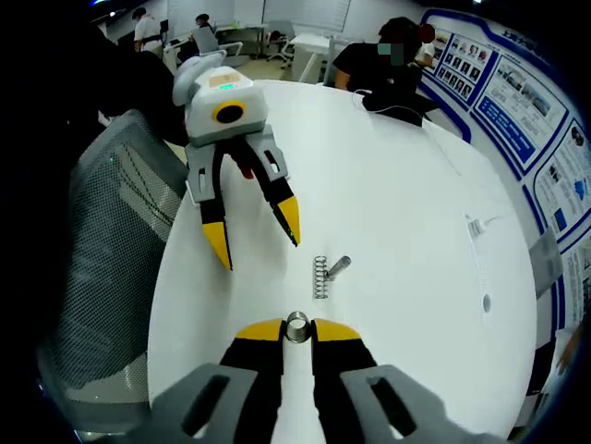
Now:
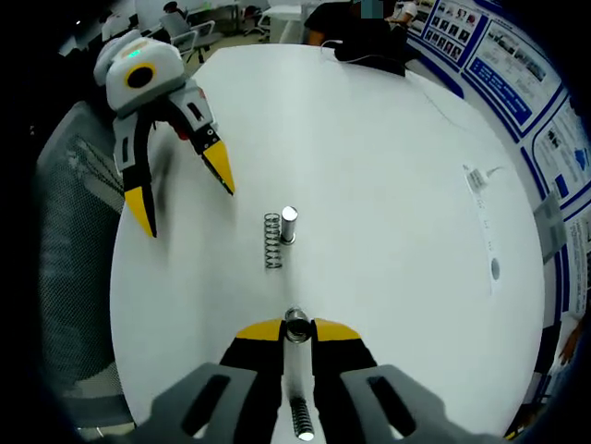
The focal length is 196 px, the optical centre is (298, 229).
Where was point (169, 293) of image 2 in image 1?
[225, 314]
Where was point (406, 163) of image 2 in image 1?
[420, 215]
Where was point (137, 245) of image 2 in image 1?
[189, 267]
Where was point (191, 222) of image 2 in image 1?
[249, 254]
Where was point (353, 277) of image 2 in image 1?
[377, 307]
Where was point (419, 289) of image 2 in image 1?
[424, 317]
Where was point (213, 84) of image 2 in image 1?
hidden
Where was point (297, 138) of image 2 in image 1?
[337, 189]
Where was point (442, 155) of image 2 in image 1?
[449, 206]
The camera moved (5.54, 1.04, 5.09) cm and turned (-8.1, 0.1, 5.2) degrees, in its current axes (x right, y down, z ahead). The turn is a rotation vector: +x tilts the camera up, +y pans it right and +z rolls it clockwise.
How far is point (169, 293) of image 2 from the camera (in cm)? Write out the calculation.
In image 1: (225, 314)
Lens distortion: too large to triangulate
Depth: about 16.1 cm
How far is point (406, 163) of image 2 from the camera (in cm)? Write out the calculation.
In image 1: (420, 215)
Lens distortion: too large to triangulate
Depth: about 25.0 cm
